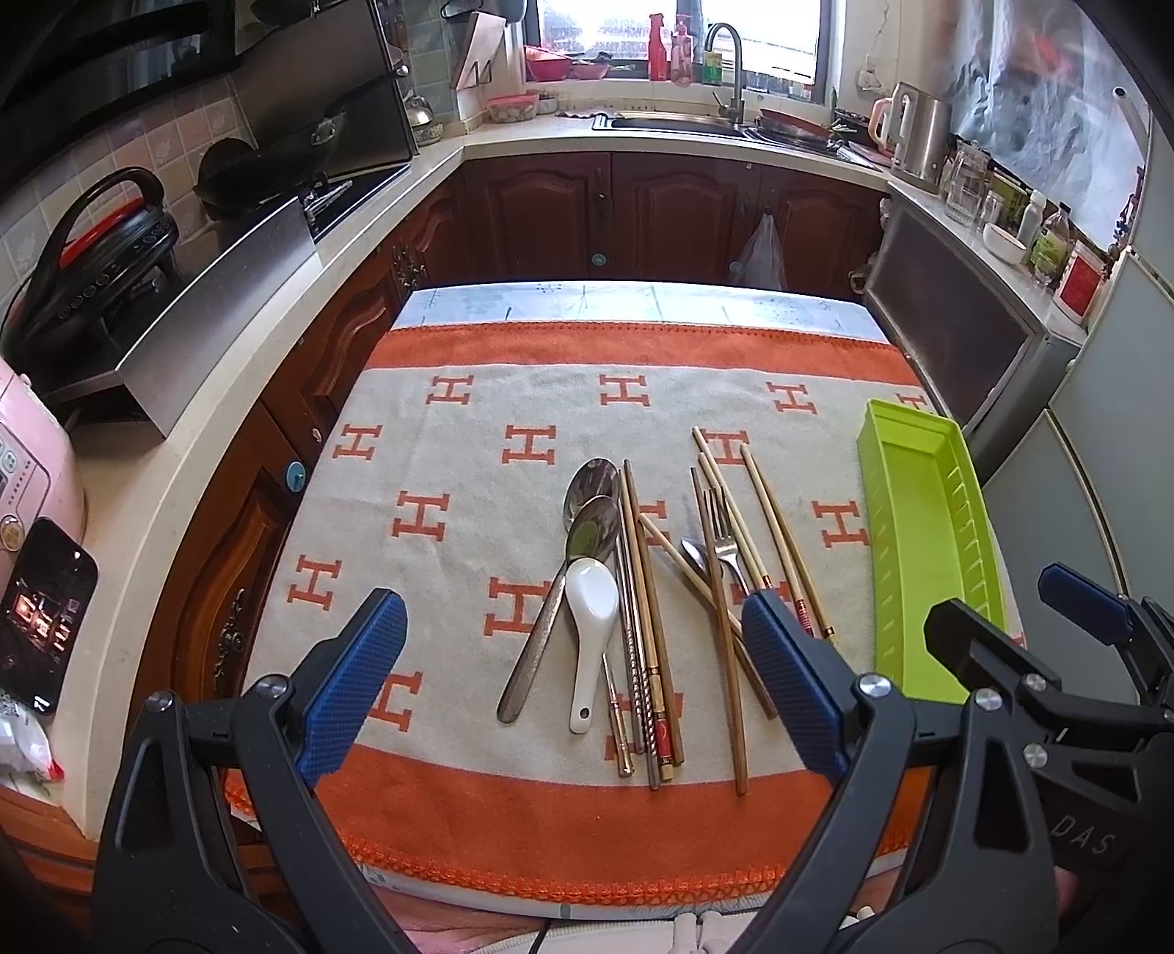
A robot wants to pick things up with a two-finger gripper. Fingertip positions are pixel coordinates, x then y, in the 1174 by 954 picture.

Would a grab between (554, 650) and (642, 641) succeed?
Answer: No

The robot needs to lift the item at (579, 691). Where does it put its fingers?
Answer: [[551, 611], [636, 611]]

